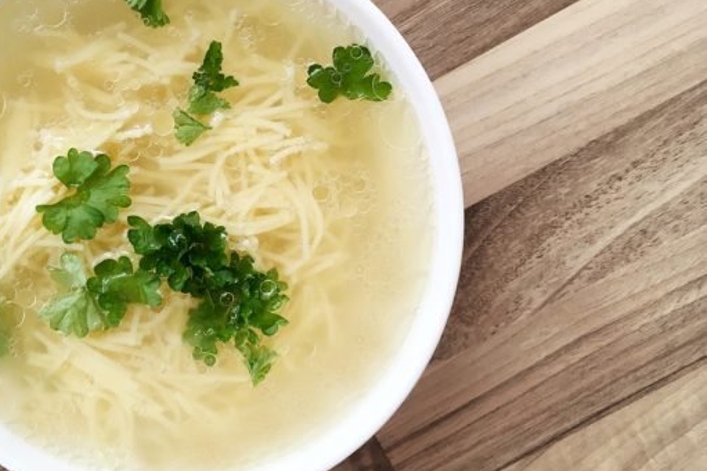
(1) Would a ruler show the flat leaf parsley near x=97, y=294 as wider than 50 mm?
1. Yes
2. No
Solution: 2. No
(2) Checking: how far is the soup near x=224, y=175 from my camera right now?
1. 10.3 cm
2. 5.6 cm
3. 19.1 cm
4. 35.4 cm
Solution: 4. 35.4 cm
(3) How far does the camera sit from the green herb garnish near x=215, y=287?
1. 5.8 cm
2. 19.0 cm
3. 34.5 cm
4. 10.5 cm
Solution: 3. 34.5 cm
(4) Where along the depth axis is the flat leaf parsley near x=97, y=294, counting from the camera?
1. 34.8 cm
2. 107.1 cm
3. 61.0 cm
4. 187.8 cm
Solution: 1. 34.8 cm
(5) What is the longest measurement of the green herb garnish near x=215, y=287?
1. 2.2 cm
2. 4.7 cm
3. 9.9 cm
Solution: 2. 4.7 cm
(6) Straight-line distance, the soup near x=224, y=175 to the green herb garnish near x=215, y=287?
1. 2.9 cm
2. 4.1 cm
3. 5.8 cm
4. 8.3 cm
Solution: 1. 2.9 cm
